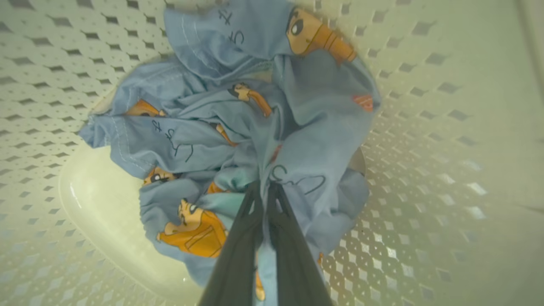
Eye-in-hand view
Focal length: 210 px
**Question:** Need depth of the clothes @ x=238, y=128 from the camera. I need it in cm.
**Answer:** 13.7

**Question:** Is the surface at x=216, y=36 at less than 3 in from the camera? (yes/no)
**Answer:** no

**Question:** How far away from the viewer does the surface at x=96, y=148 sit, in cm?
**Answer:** 17.0

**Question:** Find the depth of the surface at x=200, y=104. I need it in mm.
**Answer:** 145

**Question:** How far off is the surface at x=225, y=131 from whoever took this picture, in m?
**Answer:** 0.145

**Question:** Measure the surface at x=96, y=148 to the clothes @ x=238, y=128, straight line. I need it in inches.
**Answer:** 5.2

